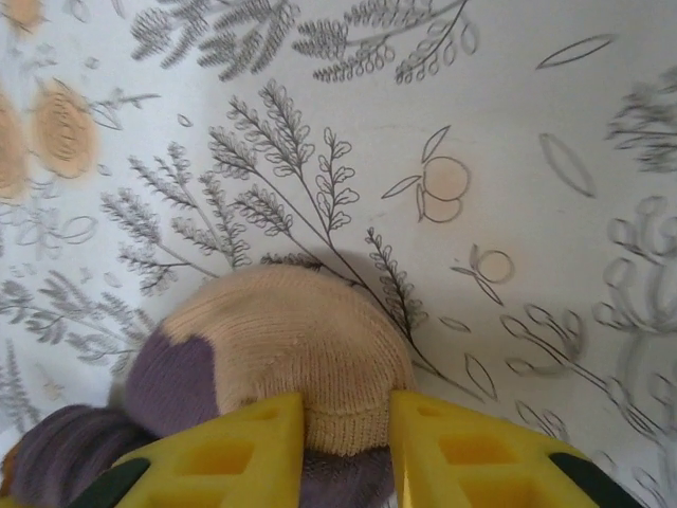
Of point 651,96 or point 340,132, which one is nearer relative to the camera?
point 651,96

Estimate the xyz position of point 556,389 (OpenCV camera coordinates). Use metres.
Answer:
(0.045, 0.028, 0.085)

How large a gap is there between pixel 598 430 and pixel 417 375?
38 mm

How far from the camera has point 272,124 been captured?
0.316ft

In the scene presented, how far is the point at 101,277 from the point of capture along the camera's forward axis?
140 mm

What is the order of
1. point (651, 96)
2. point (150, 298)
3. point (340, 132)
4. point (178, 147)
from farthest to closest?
point (150, 298) > point (178, 147) > point (340, 132) > point (651, 96)

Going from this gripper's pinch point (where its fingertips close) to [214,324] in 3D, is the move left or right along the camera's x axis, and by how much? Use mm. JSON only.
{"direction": "left", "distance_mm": 33}

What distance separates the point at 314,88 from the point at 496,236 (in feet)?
0.162

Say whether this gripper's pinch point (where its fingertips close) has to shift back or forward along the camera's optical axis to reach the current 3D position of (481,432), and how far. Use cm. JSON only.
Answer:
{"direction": "back", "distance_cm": 2.3}

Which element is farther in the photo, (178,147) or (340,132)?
(178,147)

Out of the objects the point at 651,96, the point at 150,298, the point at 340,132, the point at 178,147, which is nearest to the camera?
the point at 651,96

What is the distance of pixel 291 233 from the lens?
10.2 centimetres

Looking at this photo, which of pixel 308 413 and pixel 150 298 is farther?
pixel 150 298

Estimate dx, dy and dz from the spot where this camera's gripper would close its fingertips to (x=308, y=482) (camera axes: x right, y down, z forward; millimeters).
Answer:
(-9, 17, 1)

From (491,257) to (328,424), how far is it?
51 millimetres

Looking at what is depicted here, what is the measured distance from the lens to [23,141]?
138 mm

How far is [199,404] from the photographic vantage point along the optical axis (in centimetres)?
10.9

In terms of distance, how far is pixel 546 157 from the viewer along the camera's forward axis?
7.4 centimetres

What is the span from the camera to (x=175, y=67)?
10.4 cm

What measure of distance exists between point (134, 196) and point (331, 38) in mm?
75

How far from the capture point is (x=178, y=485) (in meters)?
0.058

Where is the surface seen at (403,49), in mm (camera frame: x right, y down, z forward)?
(12, -40, 80)

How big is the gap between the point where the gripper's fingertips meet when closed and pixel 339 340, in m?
0.016

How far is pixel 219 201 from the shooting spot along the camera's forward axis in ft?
0.358

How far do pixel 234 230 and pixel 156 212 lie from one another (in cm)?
2.9

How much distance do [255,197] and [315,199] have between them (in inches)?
0.68

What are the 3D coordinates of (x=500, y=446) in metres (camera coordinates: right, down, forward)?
(0.026, 0.032, 0.068)
